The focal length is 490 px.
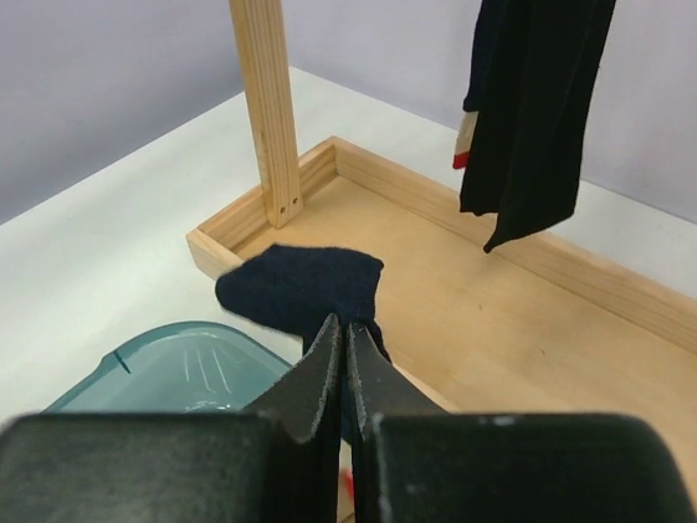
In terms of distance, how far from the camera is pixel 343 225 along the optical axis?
0.581 metres

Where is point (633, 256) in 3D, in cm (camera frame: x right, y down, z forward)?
(32.3, -0.6, 54.6)

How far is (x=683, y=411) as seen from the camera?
41.5cm

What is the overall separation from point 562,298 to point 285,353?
288mm

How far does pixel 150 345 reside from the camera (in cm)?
38.6

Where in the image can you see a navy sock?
(302, 286)

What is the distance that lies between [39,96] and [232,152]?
0.261m

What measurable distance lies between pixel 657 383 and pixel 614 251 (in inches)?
6.71

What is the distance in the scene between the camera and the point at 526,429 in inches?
1.31

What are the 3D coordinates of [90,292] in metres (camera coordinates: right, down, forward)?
(-0.283, 0.034, 0.528)

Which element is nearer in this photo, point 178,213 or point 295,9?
point 178,213

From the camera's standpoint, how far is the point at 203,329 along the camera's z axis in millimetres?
393

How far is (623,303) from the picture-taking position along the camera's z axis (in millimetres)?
472

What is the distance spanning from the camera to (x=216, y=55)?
0.828 metres

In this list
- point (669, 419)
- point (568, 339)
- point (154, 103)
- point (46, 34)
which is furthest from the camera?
point (154, 103)

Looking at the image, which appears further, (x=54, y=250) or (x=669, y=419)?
(x=54, y=250)

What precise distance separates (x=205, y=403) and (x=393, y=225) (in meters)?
0.288

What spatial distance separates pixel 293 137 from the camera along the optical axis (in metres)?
0.522
